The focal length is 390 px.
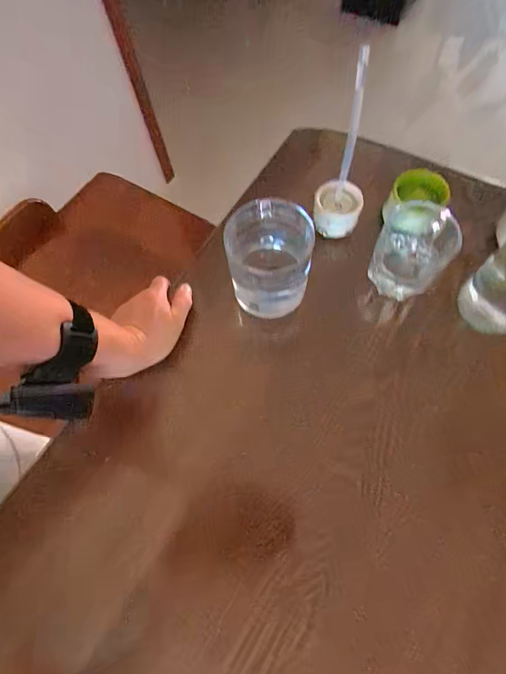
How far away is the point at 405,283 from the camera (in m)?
0.438

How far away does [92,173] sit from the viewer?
0.882 metres

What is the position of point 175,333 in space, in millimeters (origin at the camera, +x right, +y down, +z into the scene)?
(-84, -4, 420)

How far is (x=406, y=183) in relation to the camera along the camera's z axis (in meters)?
0.488

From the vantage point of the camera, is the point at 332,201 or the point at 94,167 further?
the point at 94,167

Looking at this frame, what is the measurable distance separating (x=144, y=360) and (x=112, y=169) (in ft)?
2.193

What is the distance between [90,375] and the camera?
0.375m

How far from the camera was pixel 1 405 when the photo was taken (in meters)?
0.307

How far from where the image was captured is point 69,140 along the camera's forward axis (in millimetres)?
745

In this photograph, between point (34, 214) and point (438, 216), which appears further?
point (34, 214)

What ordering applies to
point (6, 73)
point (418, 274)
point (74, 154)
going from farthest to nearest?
point (74, 154)
point (6, 73)
point (418, 274)

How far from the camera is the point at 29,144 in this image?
2.314ft

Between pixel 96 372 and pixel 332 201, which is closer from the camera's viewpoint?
pixel 96 372

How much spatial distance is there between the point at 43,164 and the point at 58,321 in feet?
2.056

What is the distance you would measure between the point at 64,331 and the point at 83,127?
0.581 m

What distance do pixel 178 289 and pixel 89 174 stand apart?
1.963ft

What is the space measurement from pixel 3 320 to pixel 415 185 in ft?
1.561

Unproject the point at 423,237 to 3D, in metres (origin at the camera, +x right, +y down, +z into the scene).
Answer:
(0.196, -0.115, 0.445)

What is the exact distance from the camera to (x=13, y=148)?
28.18 inches

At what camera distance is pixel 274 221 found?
1.381 feet

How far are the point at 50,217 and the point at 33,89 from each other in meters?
0.333

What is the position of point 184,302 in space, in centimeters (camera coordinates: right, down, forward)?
(-7.9, -4.0, 44.6)

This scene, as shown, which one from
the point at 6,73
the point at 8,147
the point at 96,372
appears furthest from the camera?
the point at 8,147
